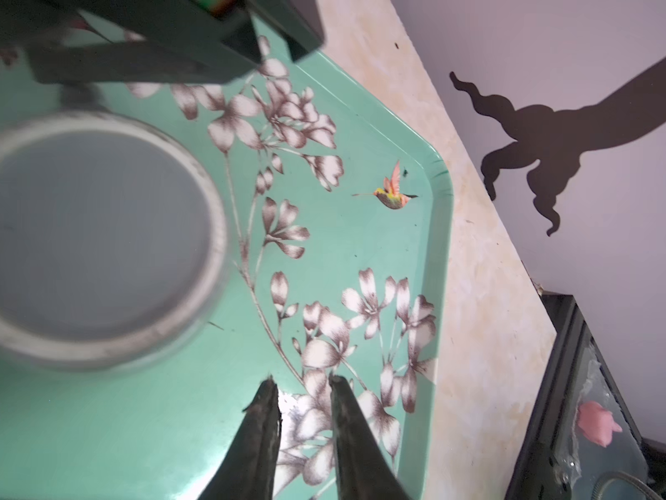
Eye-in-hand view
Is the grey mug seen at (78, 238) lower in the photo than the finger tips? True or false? False
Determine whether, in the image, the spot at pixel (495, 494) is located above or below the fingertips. Below
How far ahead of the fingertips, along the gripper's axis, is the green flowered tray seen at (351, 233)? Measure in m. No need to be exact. 0.14 m
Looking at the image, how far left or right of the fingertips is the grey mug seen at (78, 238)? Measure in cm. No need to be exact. 11 cm to the left
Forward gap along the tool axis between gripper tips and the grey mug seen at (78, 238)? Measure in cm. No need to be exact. 7 cm
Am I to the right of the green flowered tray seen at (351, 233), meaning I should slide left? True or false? False
